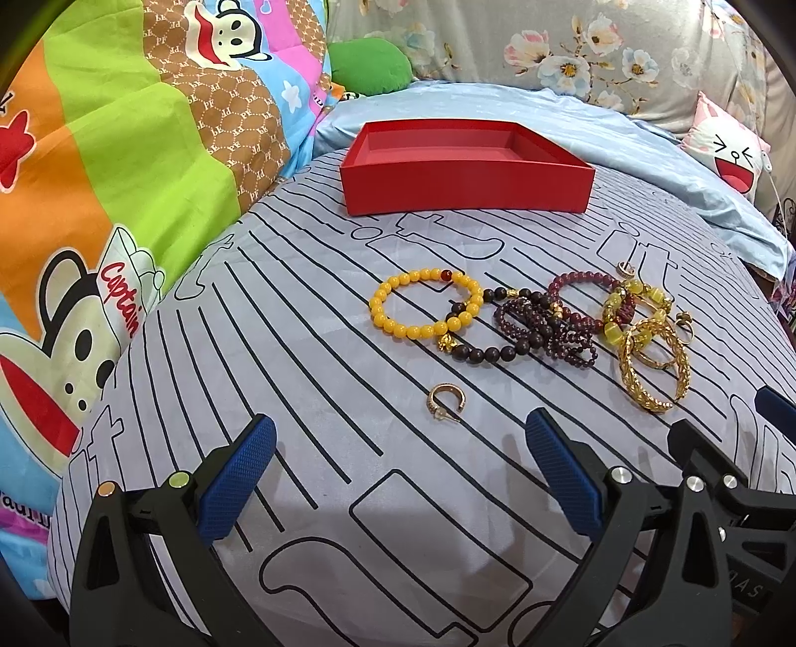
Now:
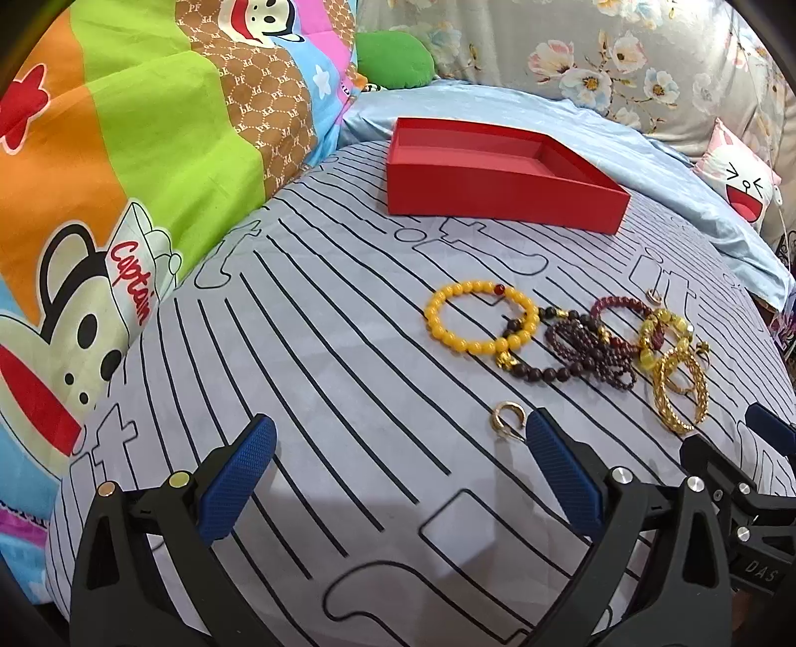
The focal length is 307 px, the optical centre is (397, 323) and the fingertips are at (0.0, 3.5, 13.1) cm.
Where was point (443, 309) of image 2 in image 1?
[388, 299]
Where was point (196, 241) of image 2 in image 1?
[176, 258]
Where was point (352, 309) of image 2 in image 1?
[305, 306]
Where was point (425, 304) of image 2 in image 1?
[371, 296]
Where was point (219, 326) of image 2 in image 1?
[192, 331]
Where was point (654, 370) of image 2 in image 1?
[620, 344]
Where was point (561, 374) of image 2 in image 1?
[505, 353]
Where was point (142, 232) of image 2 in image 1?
[128, 253]
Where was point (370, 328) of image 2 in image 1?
[319, 322]
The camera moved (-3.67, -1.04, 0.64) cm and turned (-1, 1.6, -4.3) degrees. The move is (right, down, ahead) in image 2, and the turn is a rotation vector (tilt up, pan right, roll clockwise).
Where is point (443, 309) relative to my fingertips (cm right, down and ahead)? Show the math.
Match in image 1: (388, 299)
Lens distortion: small
With the camera's turn undone = (388, 299) rotated by (1, -1.6, 4.3) degrees = (381, 293)
Parallax in x = 381 - 443 = -62 px
Pixels from centre = 381 - 397 = -16 px
Depth = (focal length × move right - pixels from centre × move ahead) / parallax = (307 × (-3.67) - (-16) × 0.64) / (-62) = (-1126.69 - (-10.24)) / (-62) = -1116.45 / (-62) = 18.0 cm
Right of the camera = (x - centre x) × depth / focal length = (443 - 397) × 18.0 / 307 = 2.7 cm
Down from the camera = (y - centre y) × depth / focal length = (309 - 323) × 18.0 / 307 = -0.8 cm
From the fingertips = (right, down, depth) - fingertips = (2.7, -0.8, 18.0) - (0.0, 3.5, 13.1) = (2.7, -4.3, 4.9) cm
Would closing now pinch that exact spot? no
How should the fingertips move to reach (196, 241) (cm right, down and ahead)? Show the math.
Match in image 1: (176, 258)
Lens distortion: too large to triangulate
Depth by eye ≈ 22.7 cm
Right of the camera ≈ -18.3 cm
Down from the camera ≈ -7.5 cm
From the fingertips = (right, down, depth) - fingertips = (-18.3, -7.5, 22.7) - (0.0, 3.5, 13.1) = (-18.3, -11.0, 9.6) cm
Would closing now pinch that exact spot? no
